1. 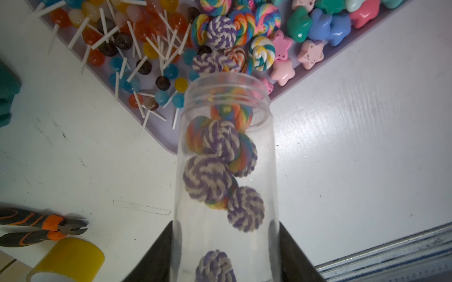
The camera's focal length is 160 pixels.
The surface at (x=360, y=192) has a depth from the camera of 23.3 cm.
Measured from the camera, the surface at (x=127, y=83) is 16.3 cm away.
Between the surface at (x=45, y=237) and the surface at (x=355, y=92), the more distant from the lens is the surface at (x=45, y=237).
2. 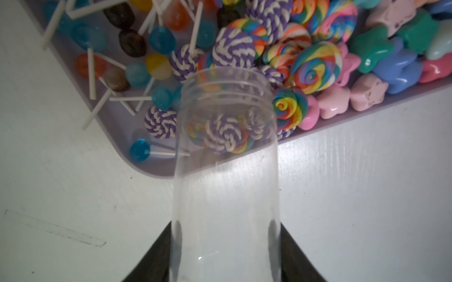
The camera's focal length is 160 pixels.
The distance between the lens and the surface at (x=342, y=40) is 9.7 cm.
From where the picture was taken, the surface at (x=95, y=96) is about 9.9 cm away.
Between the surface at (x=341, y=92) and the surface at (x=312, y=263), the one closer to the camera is the surface at (x=341, y=92).
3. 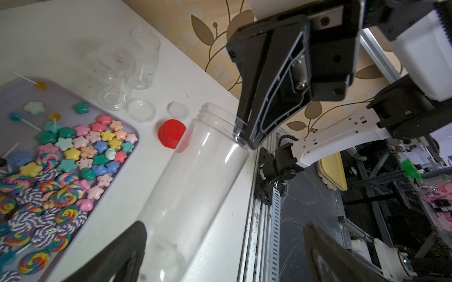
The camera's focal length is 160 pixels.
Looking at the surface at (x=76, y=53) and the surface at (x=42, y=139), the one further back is the surface at (x=76, y=53).
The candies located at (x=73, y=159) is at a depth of 28.1 cm.
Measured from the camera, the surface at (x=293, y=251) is 48.7 cm away.
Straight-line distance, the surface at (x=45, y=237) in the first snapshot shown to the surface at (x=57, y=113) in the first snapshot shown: 21.3 cm.
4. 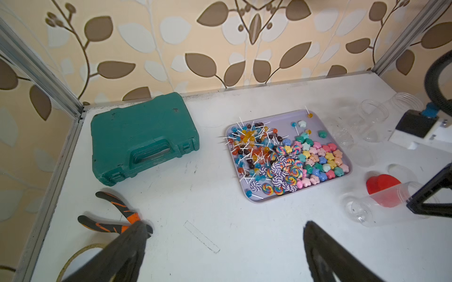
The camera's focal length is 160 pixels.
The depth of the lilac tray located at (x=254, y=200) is 37.6 cm.
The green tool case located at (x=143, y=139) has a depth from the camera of 39.1 cm.
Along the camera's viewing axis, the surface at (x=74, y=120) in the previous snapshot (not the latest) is 31.1 cm out.
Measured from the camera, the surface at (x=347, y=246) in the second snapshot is 19.6 cm away.
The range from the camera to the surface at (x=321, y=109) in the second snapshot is 11.2 cm.
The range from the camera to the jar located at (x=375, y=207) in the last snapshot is 37.6 cm.
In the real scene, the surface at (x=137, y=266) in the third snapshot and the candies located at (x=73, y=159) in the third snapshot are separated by 29.9 cm, point to point.
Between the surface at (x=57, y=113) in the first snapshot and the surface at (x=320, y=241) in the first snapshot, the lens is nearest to the surface at (x=57, y=113) in the first snapshot.
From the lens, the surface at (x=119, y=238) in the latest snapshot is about 7.6 cm away.
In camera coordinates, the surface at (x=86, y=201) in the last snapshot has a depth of 36.5 cm.
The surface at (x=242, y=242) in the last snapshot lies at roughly 33.1 cm from the camera.
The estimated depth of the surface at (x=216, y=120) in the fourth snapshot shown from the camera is 50.0 cm.
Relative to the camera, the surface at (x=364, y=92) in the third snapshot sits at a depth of 60.3 cm.
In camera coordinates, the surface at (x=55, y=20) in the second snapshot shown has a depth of 8.2 cm.
